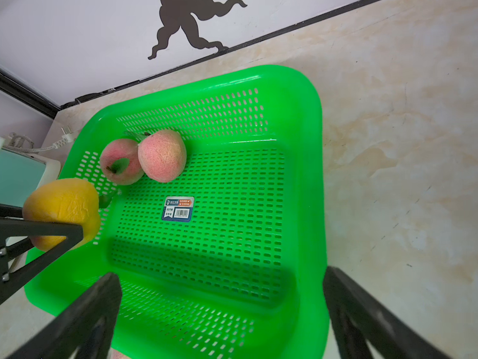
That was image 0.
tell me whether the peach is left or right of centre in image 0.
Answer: Left.
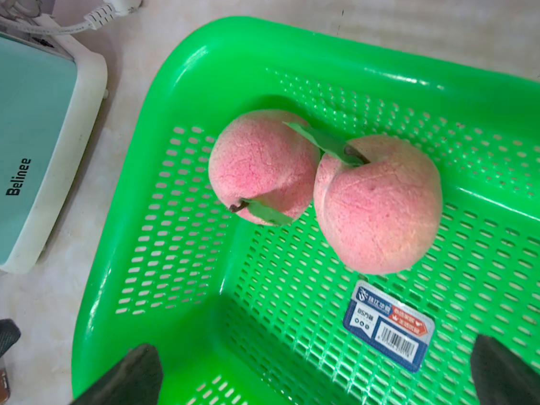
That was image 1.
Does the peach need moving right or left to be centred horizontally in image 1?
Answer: Left.
